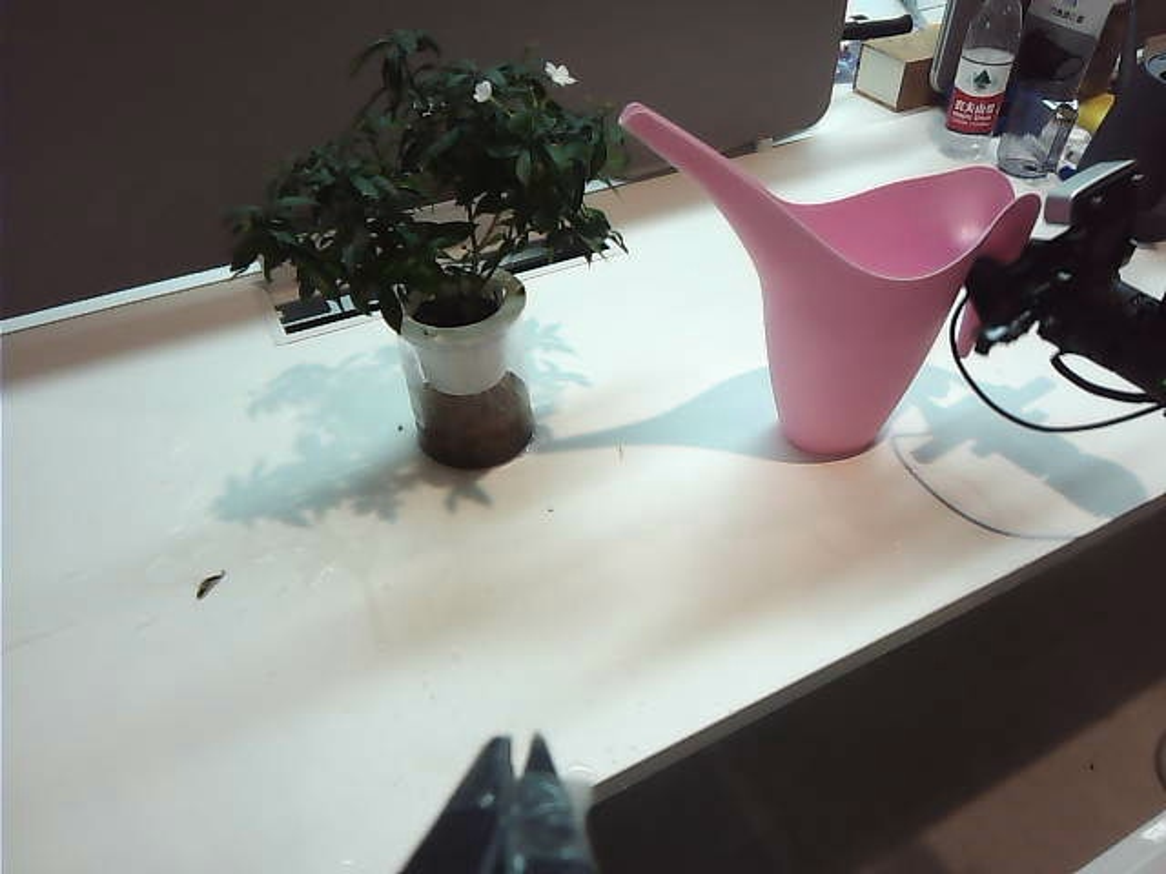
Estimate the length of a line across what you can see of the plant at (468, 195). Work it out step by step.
Physical size ≈ 22.3 cm
Opposite edges: (304, 156), (613, 230)
Size in pixels = √((613 − 304)² + (230 − 156)²) = 318 px
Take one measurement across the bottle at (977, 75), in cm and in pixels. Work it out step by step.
Physical size ≈ 6.4 cm
Opposite edges: (958, 70), (1007, 84)
Size in pixels = √((1007 − 958)² + (84 − 70)²) = 51 px
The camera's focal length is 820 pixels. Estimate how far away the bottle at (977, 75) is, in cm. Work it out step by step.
Distance = focal length × physical size ÷ size in pixels = 820 × 6.4 ÷ 51 = 102.9 cm
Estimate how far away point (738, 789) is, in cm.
117.0
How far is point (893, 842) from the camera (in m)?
1.117
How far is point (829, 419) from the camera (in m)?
0.669
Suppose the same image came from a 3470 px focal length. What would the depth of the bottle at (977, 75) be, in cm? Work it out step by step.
Distance = focal length × physical size ÷ size in pixels = 3470 × 6.4 ÷ 51 = 435.5 cm
